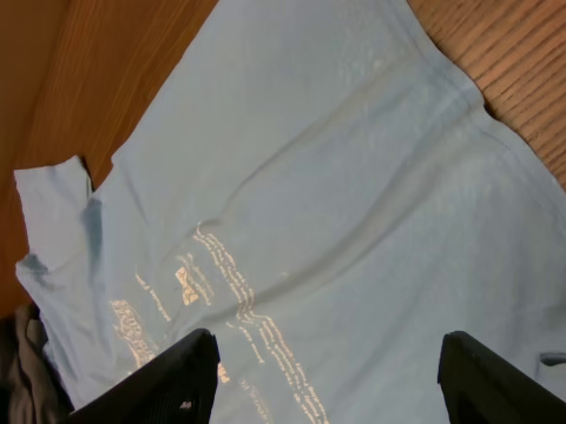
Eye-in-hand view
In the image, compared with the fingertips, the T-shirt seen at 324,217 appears higher.
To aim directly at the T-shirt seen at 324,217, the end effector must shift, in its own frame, down.
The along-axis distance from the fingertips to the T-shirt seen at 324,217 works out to 202 mm.
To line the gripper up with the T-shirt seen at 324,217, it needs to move 4 mm left.
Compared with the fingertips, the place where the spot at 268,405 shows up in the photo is lower.
